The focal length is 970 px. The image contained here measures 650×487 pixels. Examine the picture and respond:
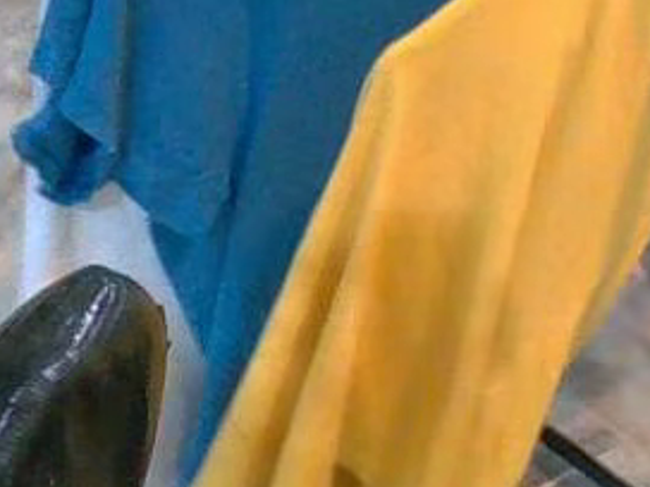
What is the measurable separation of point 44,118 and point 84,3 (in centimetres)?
6.3

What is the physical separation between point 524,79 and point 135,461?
400 mm

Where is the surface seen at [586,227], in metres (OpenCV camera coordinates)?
(0.142, -0.009, 0.523)

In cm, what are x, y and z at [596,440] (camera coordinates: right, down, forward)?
(32.3, 23.4, 112.8)

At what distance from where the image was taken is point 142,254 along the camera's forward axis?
0.550 metres

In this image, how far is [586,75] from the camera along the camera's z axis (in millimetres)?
480

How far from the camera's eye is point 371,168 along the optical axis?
1.520 feet

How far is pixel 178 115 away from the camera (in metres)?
0.474

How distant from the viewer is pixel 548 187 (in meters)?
0.500

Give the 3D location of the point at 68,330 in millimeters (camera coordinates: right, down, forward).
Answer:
(-21, 7, 82)

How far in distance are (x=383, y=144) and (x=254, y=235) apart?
3.88 inches

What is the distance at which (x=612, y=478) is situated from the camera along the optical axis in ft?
3.402

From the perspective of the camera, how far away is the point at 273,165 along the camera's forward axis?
0.499 meters

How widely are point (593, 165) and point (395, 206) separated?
0.378 ft

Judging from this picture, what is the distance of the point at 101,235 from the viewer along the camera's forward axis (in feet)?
1.795

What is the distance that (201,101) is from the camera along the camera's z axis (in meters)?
0.474

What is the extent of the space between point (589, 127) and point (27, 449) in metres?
0.461
